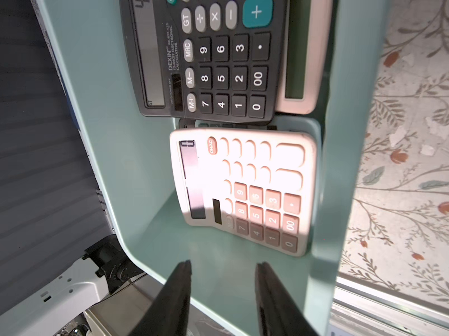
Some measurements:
Measured along the approach axis, the fingertips are short of the black calculator located at [219, 63] by 4.9 inches.
In image space, the end effector points at the black calculator located at [219, 63] after moving up.
